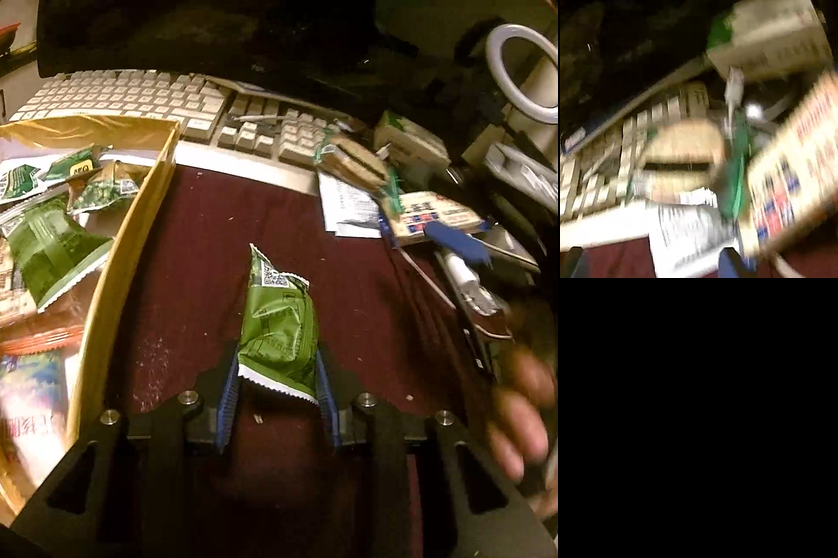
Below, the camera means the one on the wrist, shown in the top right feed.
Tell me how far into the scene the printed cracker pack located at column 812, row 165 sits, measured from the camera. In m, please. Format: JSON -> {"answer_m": 0.132}
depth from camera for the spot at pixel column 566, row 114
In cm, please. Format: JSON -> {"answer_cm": 32.5}
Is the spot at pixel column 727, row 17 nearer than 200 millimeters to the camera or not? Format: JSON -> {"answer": false}
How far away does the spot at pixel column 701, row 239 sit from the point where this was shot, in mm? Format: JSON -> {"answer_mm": 175}
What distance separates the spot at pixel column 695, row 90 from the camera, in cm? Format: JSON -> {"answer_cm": 28.5}
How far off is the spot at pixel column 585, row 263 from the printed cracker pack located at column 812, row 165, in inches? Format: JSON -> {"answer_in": 4.6}
